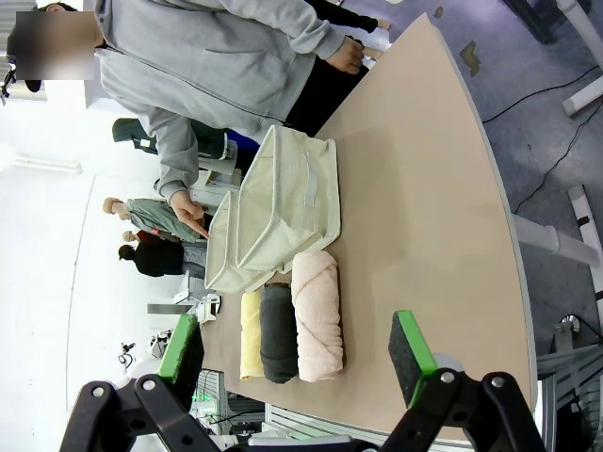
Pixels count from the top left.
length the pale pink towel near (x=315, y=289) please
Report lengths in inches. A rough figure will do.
8 in
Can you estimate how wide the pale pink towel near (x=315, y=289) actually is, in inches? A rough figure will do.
3 in
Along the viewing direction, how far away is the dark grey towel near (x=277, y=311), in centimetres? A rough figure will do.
67 cm
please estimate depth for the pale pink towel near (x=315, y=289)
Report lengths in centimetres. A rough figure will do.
54 cm
